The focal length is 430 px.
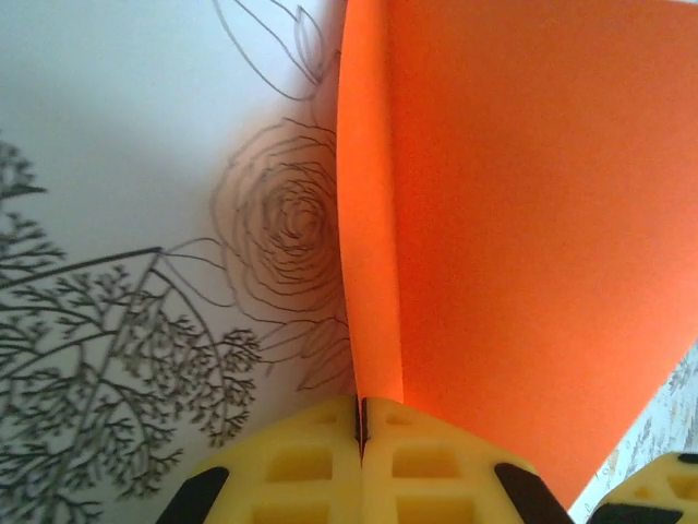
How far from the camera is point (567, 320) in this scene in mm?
105

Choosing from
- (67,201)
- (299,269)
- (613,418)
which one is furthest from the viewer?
(613,418)

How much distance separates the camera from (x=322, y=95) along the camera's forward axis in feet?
0.28

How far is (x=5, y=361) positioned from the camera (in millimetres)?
59

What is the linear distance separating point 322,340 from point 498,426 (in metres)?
0.06

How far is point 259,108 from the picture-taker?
7.8cm

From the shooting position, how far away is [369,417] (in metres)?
0.08

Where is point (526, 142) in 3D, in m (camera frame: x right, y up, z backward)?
(0.040, 0.028, -0.098)

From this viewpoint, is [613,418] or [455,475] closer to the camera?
[455,475]

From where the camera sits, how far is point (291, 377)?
0.09 metres

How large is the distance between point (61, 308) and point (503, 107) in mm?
95

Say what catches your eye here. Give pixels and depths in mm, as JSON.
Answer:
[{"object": "paper", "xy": [513, 218], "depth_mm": 102}]

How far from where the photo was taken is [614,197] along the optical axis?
98mm

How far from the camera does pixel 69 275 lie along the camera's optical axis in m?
0.06

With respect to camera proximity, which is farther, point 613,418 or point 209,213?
point 613,418

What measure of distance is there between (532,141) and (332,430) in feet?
0.25

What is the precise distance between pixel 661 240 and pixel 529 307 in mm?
33

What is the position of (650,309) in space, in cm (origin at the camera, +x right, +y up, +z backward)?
(7.3, -1.1, -10.3)
